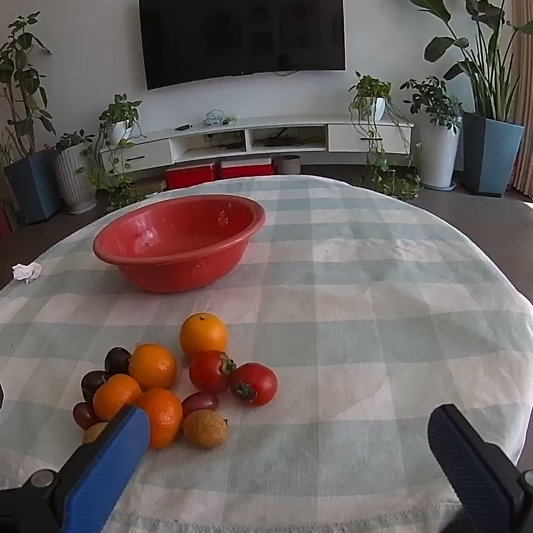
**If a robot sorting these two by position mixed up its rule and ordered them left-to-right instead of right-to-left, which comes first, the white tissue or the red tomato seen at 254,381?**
The white tissue

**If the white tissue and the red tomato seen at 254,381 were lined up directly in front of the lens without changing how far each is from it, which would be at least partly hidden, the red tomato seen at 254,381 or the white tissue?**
The white tissue

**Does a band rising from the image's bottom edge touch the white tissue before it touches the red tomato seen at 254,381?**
No

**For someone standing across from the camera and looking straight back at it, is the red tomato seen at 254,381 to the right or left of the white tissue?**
Left

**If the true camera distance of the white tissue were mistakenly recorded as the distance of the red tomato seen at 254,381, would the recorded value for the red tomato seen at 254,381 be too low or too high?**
Too high

